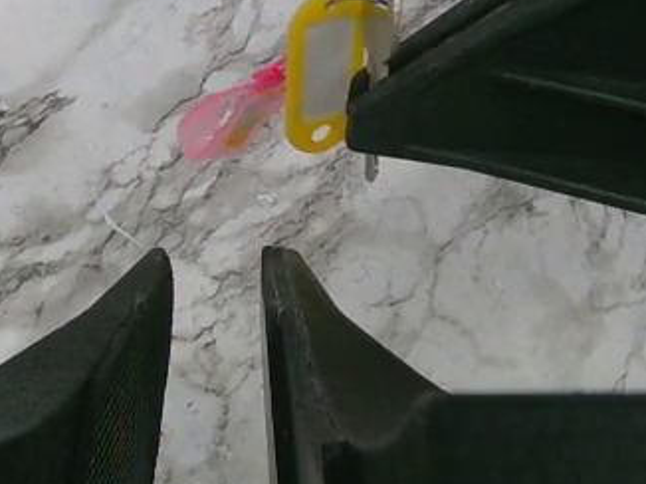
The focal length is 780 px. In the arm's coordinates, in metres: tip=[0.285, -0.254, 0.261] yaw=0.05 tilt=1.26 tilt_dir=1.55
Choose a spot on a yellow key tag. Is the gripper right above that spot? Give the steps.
Yellow key tag: at (329, 24)
Where the gripper would land: (124, 396)
Error right in the picture ~ 0.029 m
Error up in the picture ~ 0.066 m
Picture right, in the arm's axes = (cos(yaw), sin(yaw)) = (cos(0.05), sin(0.05)) = (0.999, 0.050)
Picture up, in the arm's axes = (-sin(yaw), cos(yaw)) = (-0.050, 0.999)
Move = error right * picture right + error up * picture up = 0.029 * (0.999, 0.050) + 0.066 * (-0.050, 0.999) = (0.026, 0.067) m
Target = tip + move = (0.285, -0.254) + (0.026, 0.067) = (0.311, -0.187) m
Distance to move = sqrt(0.026**2 + 0.067**2) = 0.072 m
Lined up (within 0.02 m)? 0.072 >= 0.02, so no
